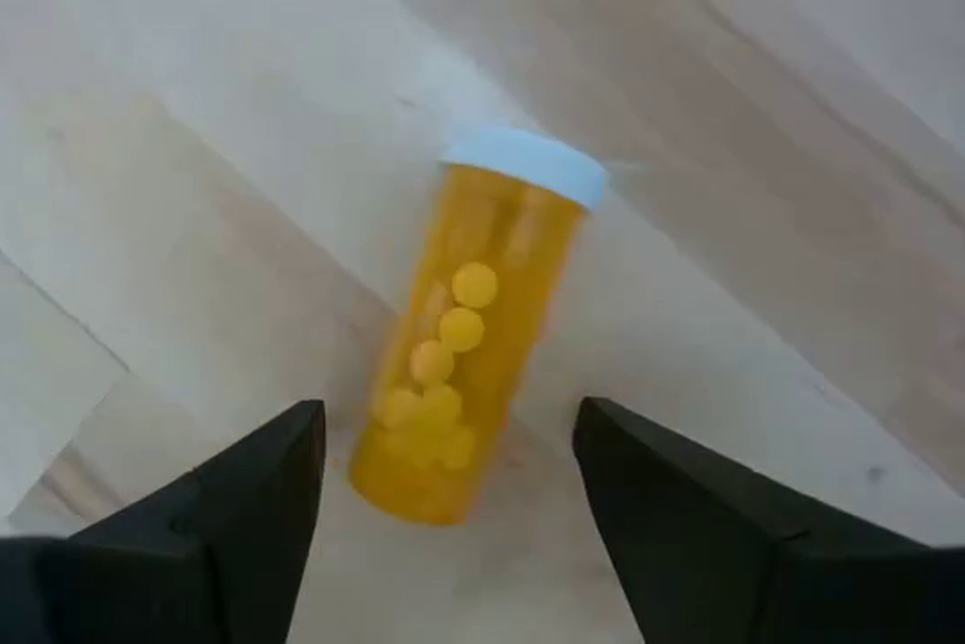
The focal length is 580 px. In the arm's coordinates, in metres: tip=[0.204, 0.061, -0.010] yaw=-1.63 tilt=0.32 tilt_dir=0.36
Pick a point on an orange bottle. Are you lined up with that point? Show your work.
Orange bottle: at (470, 340)
Where the gripper would land: (459, 422)
Offset right in the image ≈ 0.002 m
Offset up in the image ≈ 0.017 m
Image right, in the arm's axes = (cos(yaw), sin(yaw)) = (cos(-1.63), sin(-1.63)) = (-0.059, -0.998)
Image up, in the arm's axes = (-sin(yaw), cos(yaw)) = (0.998, -0.059)
Move = offset right * image right + offset up * image up = 0.002 * (-0.059, -0.998) + 0.017 * (0.998, -0.059) = (0.017, -0.003) m
New position = tip + move = (0.204, 0.061) + (0.017, -0.003) = (0.221, 0.058) m
Distance to move = sqrt(0.017^2 + (-0.003)^2) = 0.017 m
Lined up (within 0.02 m)? 0.017 < 0.02, so yes
